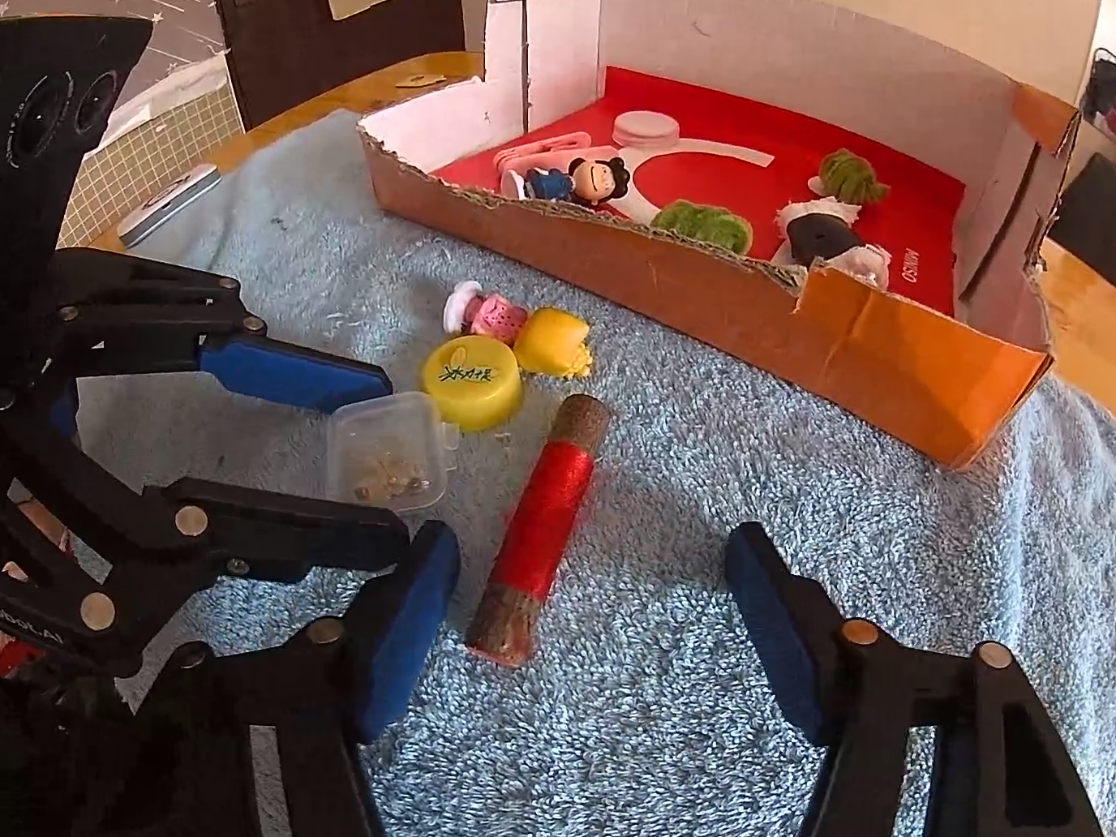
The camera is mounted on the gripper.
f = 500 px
Question: Does the yellow cap at x=469, y=376 stretch wider than 3.9 centimetres?
Answer: No

Question: the yellow cap at x=469, y=376 or the blue towel at x=626, y=783 nearer to camera
Answer: The blue towel

Question: How much distance separates the camera from the orange cardboard box at x=928, y=376? Measure in cm. No need to be exact.
Answer: Approximately 11 centimetres

Question: How far is the orange cardboard box at x=928, y=376 from the blue towel at x=626, y=783? Measure in cm. No need to be exact.
Answer: Approximately 12 centimetres

